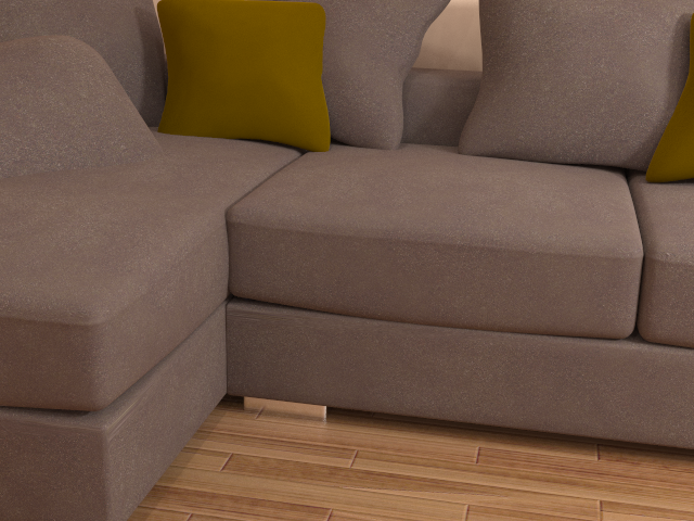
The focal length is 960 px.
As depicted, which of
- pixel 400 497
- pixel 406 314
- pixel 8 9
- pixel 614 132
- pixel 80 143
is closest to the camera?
pixel 400 497

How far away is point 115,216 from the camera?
2.17 metres

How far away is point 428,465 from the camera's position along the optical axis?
89.8 inches

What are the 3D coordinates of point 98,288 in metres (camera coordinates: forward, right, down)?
(1.84, -0.47, 0.05)

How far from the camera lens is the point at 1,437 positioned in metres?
1.88

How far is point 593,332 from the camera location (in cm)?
222

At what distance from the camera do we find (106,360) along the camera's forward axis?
1.80m

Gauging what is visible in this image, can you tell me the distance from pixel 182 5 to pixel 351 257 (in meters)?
1.25

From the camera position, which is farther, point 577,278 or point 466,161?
point 466,161

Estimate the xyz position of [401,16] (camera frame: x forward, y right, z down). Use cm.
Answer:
(307, 18, -79)

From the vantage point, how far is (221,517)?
2074mm

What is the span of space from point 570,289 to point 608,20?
995mm

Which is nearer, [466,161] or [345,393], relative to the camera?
[345,393]

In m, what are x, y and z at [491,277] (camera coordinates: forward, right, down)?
(2.22, 0.34, 0.04)

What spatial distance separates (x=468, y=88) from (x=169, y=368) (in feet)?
4.89

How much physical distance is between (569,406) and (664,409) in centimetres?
22

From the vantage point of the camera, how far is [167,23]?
310cm

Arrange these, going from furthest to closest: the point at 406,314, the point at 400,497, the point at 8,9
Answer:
the point at 8,9
the point at 406,314
the point at 400,497

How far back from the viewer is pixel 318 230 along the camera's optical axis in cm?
229

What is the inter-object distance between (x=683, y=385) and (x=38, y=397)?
1409 millimetres

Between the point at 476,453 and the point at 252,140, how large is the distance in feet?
4.13

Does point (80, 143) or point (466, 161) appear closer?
point (80, 143)

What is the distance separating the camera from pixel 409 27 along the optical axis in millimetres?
3073
